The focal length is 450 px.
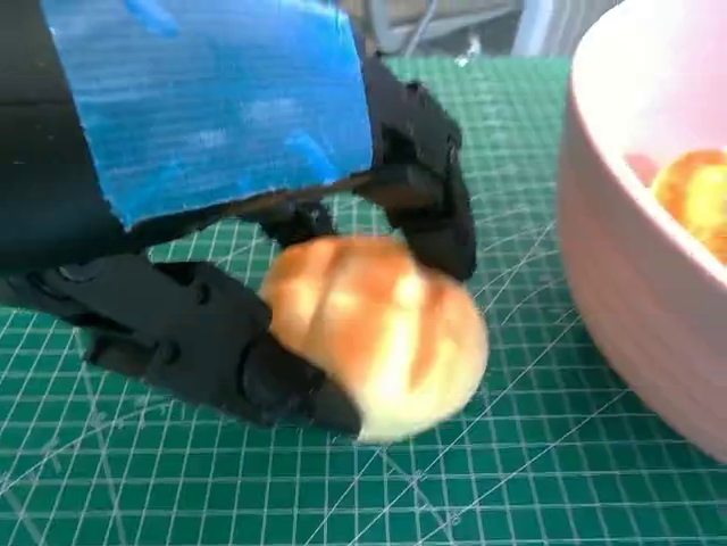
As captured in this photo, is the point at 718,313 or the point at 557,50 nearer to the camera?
the point at 718,313

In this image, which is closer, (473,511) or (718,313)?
(718,313)

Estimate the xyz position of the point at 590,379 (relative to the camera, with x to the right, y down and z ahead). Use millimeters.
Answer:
(87, 39, 168)

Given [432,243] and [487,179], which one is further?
[487,179]

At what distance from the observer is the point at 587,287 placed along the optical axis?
12.7 centimetres

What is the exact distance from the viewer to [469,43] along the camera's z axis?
113.9 cm

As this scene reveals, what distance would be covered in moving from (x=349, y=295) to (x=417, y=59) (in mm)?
261

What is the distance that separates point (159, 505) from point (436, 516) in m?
0.089

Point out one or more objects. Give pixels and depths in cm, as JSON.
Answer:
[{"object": "round bread roll", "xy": [381, 337], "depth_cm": 12.6}]

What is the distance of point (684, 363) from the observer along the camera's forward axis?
98mm

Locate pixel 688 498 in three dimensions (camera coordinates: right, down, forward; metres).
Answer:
(0.105, 0.072, 0.142)

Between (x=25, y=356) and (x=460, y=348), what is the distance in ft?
0.553

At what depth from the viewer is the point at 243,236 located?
0.710 ft

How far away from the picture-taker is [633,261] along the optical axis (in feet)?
0.324

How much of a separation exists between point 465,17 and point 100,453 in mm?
1205

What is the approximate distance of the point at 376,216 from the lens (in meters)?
0.224

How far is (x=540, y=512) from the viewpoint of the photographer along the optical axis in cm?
14.0

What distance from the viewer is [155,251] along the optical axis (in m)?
0.210
